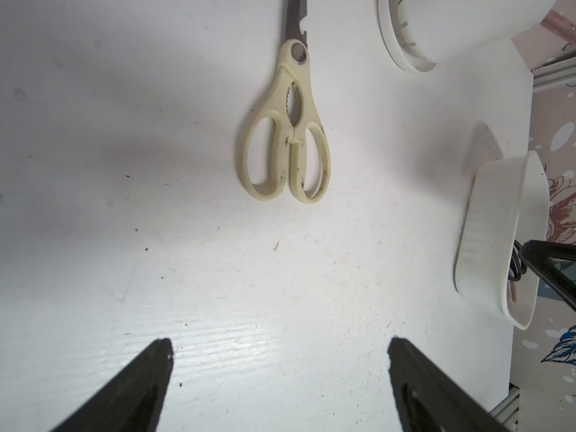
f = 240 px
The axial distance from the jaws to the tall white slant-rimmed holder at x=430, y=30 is 23.0 centimeters.
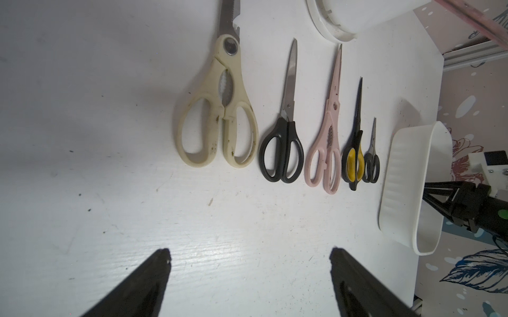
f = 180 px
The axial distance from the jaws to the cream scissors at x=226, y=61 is 12.8 centimeters.
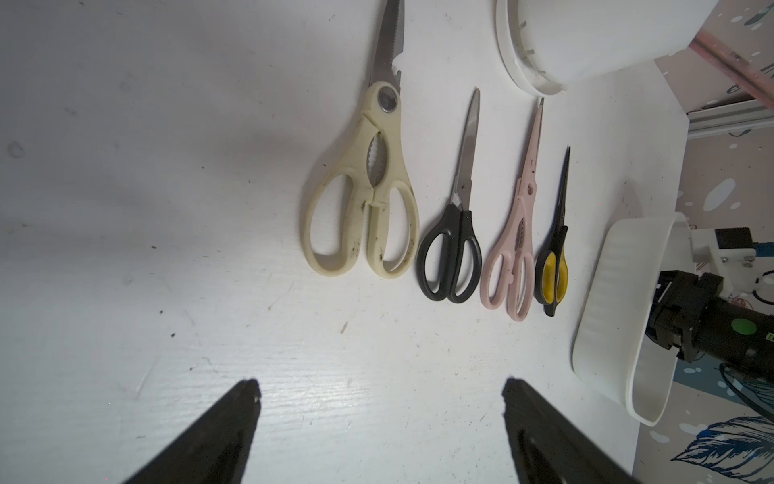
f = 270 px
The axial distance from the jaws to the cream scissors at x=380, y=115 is 12.7 centimeters.
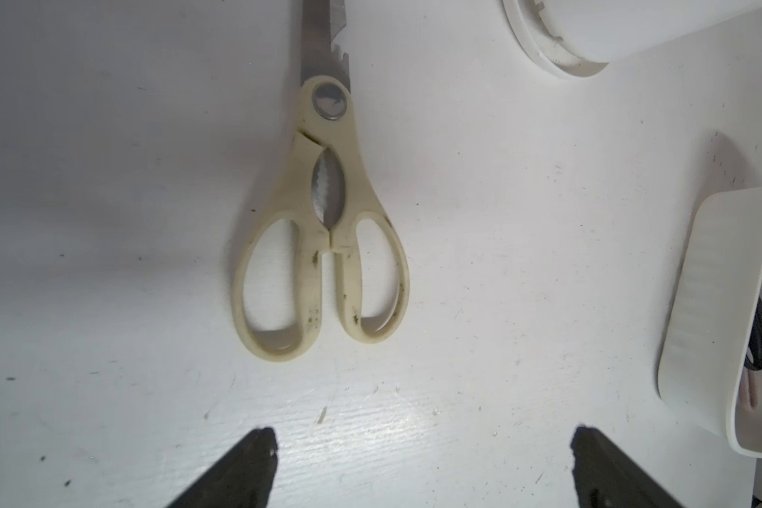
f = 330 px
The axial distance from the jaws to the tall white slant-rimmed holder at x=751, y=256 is 19.4 centimeters.
